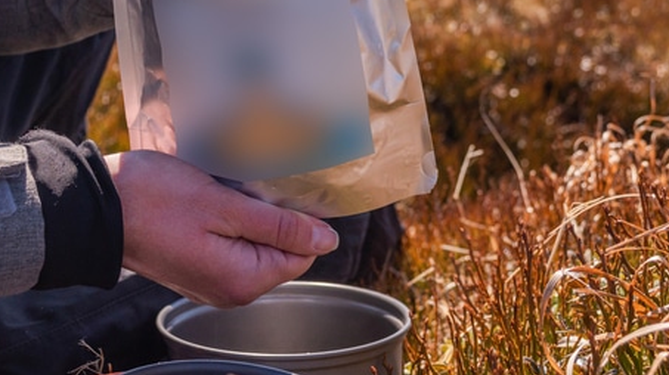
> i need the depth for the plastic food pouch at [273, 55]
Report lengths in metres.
approximately 0.745 metres
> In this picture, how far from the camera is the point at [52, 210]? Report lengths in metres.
approximately 0.727 metres
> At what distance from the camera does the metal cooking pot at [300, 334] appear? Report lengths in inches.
approximately 39.9 inches
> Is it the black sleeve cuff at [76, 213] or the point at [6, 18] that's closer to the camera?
the black sleeve cuff at [76, 213]
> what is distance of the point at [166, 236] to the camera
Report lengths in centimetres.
approximately 74.4 centimetres
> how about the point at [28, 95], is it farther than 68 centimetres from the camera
yes
